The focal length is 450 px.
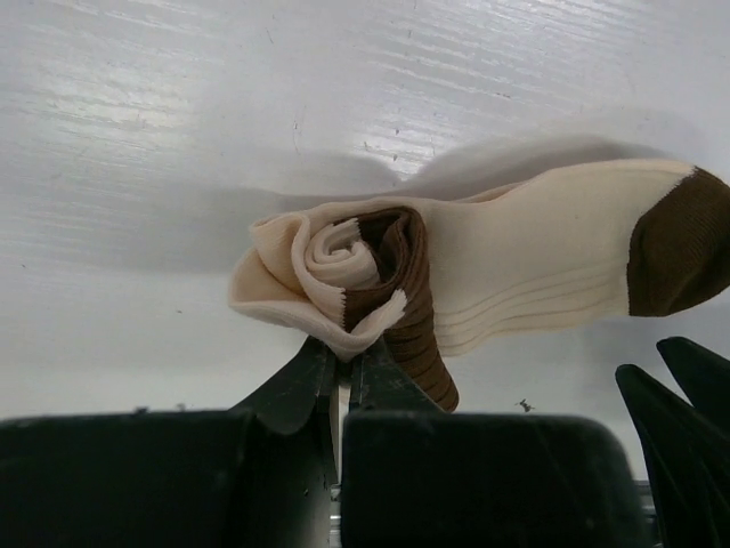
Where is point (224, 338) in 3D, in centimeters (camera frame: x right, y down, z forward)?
(-5.7, 2.3, 17.8)

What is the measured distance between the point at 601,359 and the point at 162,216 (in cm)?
21.0

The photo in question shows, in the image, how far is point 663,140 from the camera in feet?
0.513

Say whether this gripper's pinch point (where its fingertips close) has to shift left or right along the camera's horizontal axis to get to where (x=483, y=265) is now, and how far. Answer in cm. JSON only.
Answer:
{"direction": "right", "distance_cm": 4.7}

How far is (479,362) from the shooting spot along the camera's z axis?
210 millimetres

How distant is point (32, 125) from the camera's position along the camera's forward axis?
12.3 cm

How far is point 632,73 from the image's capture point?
0.141 m

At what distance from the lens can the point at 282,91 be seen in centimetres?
12.8

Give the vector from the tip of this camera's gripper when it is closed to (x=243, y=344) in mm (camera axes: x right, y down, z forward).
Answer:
(-45, 10, 31)

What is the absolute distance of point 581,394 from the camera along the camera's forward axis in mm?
239

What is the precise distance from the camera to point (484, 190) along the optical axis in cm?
15.7

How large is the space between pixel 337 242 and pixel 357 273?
1.3 cm

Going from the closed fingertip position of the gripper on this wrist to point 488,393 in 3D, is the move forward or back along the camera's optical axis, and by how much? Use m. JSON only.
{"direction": "forward", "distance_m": 0.076}

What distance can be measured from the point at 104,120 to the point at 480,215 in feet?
0.384

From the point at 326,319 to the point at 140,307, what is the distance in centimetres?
8.3

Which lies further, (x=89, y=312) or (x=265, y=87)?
(x=89, y=312)

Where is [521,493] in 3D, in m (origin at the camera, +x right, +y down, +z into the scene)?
(0.011, 0.015, 0.030)

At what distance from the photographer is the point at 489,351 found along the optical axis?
0.206m

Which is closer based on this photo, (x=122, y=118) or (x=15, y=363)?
(x=122, y=118)

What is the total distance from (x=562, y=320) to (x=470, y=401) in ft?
0.229

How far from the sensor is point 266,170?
14.1 centimetres

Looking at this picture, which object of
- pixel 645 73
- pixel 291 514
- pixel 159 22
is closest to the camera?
pixel 291 514

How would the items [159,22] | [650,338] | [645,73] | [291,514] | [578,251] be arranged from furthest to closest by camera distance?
1. [650,338]
2. [578,251]
3. [645,73]
4. [159,22]
5. [291,514]

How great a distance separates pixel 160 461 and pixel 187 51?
0.389ft

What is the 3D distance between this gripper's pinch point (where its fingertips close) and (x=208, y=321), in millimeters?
60

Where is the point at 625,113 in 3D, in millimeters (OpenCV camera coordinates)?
(86, -56, 148)

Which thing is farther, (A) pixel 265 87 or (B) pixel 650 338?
(B) pixel 650 338
